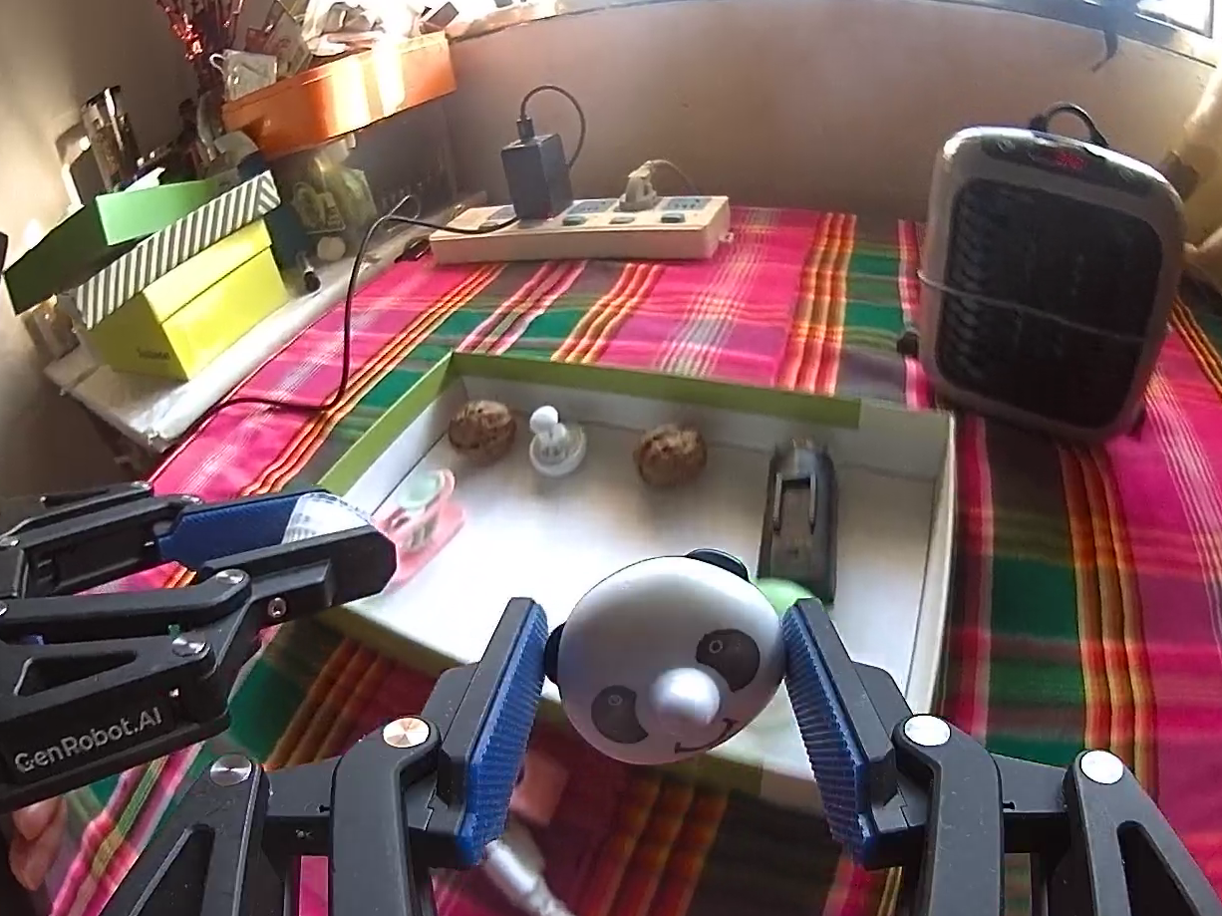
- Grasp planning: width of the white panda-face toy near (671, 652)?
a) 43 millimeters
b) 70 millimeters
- a)
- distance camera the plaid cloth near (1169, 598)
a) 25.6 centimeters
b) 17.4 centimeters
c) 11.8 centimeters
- b)
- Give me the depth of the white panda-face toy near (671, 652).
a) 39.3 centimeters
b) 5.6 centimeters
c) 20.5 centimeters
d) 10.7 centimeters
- d)
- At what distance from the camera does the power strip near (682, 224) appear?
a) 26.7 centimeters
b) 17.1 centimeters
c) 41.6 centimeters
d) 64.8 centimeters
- c)
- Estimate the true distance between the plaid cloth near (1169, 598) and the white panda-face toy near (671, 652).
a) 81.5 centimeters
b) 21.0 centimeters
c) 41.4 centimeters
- b)
